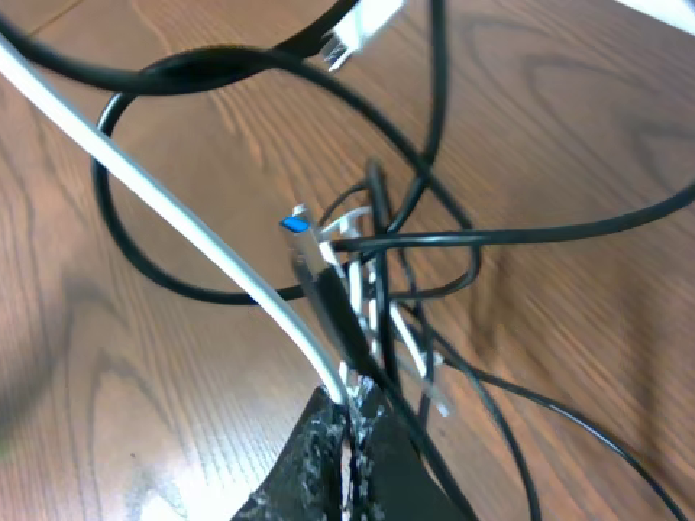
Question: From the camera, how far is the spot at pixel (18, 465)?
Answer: 0.381 m

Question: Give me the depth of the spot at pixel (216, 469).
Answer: 0.337 m

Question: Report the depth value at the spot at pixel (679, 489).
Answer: 0.266 m

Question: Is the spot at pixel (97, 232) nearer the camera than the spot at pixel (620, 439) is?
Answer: no

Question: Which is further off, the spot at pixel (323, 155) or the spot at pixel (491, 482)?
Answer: the spot at pixel (323, 155)

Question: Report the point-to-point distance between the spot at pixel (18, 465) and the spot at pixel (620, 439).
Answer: 0.453 m

